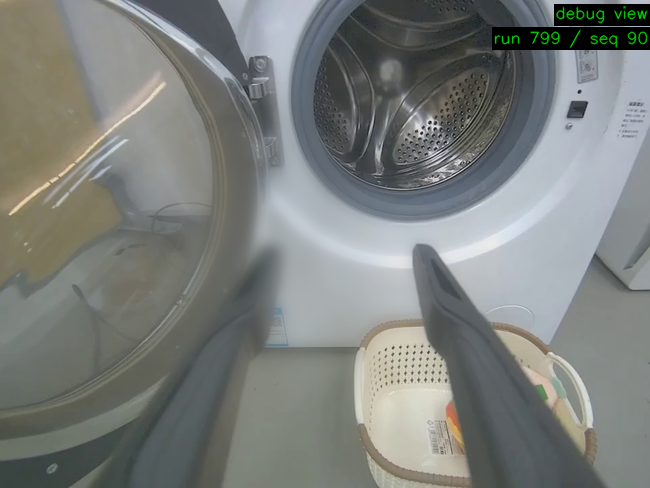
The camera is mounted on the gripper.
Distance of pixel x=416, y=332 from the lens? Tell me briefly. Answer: Approximately 21.7 inches.
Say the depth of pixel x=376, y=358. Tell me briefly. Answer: 22.1 inches from the camera.
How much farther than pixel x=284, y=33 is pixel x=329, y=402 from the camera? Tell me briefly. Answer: Looks like 8.3 inches.
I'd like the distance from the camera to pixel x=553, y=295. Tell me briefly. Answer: About 21.7 inches.
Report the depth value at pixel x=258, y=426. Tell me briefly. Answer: Close to 23.0 inches.
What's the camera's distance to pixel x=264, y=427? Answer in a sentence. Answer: The depth is 22.9 inches.
